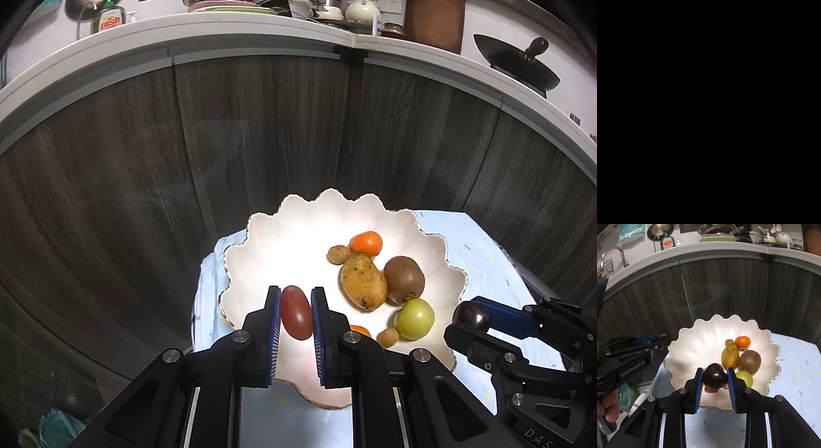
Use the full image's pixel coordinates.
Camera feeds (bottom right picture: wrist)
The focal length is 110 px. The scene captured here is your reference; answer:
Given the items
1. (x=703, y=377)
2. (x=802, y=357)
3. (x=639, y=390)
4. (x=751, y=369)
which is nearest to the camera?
(x=703, y=377)

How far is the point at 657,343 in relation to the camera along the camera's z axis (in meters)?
0.14

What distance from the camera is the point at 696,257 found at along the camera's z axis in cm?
33.3

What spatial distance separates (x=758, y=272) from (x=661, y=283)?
46.2 centimetres

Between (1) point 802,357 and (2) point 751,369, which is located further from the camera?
(1) point 802,357

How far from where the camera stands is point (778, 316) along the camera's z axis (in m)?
0.49

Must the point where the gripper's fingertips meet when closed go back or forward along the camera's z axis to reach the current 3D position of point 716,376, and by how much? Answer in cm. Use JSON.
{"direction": "back", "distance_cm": 2.4}

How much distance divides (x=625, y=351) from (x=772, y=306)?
649 millimetres

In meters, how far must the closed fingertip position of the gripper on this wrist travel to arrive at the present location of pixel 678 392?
0.06

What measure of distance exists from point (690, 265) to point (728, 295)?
227 mm

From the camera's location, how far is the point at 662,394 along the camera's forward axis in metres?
0.23

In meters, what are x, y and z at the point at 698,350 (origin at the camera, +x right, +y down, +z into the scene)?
(-0.032, 0.043, 0.326)

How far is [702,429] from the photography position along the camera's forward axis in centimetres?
16.3

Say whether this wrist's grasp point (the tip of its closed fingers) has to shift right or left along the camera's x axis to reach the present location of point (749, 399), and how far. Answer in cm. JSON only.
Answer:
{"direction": "right", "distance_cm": 2.2}

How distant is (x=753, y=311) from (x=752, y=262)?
29.1 cm

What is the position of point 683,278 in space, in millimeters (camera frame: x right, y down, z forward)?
(-105, -233, 374)

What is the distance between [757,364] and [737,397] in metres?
0.17

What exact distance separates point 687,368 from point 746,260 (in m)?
0.51

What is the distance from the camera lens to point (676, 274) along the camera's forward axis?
1.170ft

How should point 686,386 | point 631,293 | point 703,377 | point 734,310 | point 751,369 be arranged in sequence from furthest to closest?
point 734,310 > point 631,293 > point 751,369 > point 703,377 > point 686,386

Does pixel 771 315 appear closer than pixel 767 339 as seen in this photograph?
No

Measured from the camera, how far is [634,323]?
40.9cm

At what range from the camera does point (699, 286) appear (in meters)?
0.41

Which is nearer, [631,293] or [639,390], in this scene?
[631,293]

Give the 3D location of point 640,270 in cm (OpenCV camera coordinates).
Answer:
(-26.7, -25.6, 29.0)

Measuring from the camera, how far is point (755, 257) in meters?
0.38

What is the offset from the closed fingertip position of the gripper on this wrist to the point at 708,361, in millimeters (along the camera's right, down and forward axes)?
(-10, 27, 172)
